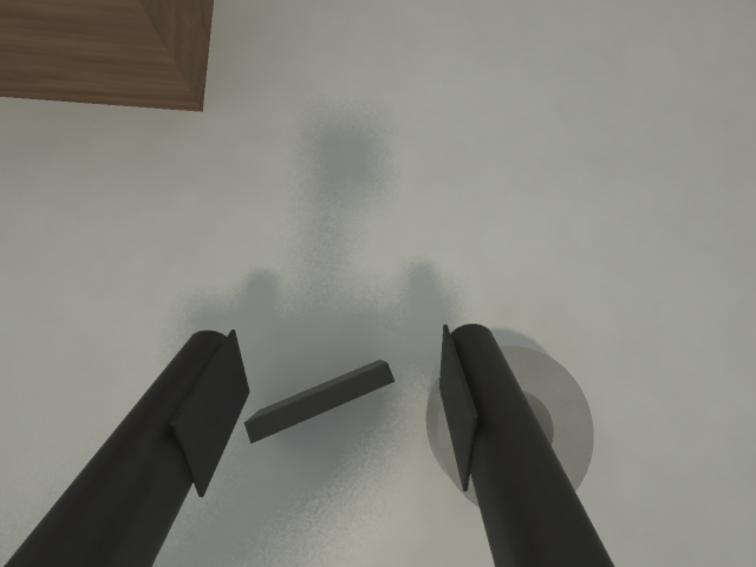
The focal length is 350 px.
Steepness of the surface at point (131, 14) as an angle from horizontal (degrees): 90°
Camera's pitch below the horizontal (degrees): 78°
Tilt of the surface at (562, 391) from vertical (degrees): 90°
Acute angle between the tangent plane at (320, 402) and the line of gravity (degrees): 90°
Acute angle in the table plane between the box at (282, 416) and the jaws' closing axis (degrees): 21°
